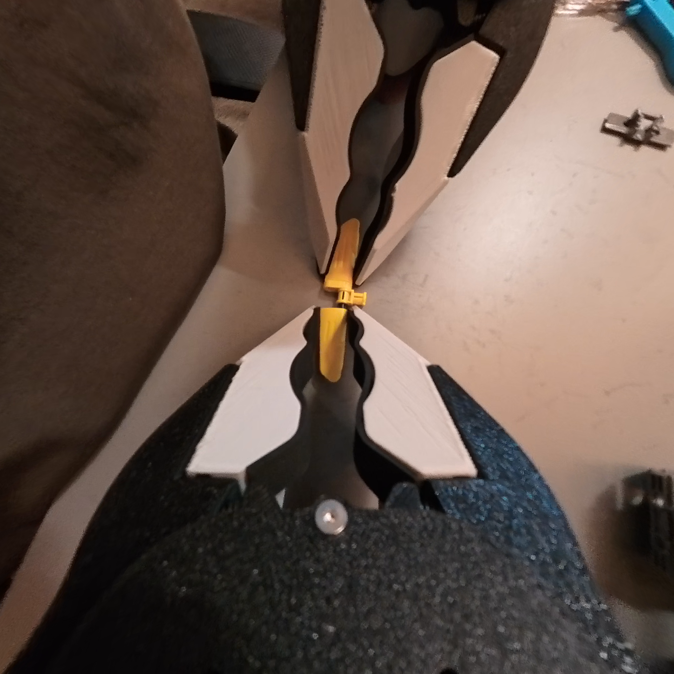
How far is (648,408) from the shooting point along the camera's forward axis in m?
0.137

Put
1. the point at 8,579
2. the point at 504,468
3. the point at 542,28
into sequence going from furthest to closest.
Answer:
1. the point at 8,579
2. the point at 542,28
3. the point at 504,468

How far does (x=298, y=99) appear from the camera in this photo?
108 millimetres

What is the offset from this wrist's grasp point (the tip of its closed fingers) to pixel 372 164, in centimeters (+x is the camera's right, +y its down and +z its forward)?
(2.2, -9.3, 2.3)

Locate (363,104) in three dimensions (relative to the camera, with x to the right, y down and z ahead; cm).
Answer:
(1.1, -9.2, 11.2)

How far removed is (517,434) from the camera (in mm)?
137

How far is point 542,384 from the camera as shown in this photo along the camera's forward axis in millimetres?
142

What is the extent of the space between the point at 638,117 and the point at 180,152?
0.847ft

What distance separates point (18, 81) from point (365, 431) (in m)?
0.161

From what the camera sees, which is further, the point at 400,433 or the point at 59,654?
the point at 400,433

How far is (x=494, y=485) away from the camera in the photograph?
0.061 m

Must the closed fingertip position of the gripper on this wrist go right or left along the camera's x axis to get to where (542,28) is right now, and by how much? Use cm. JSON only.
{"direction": "right", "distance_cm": 7.3}

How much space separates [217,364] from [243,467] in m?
0.100

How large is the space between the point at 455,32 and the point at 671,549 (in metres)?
0.208

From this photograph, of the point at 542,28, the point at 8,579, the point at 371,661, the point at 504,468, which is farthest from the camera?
the point at 8,579

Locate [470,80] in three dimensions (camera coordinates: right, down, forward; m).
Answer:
(0.051, -0.097, 0.107)

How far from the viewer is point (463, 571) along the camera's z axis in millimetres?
45

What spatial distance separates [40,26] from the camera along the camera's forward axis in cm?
9.7

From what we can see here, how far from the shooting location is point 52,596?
13.2 centimetres

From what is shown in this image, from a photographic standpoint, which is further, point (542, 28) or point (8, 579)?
point (8, 579)

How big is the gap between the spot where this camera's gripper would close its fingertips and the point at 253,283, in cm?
5.1

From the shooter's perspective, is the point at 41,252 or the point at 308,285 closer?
the point at 41,252

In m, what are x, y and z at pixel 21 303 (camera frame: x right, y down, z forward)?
(-0.120, -0.013, 0.108)

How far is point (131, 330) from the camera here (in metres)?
0.135

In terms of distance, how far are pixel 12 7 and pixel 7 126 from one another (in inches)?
1.42

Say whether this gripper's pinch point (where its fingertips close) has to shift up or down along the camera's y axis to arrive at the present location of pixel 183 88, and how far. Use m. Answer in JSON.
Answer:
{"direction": "up", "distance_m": 0.110}
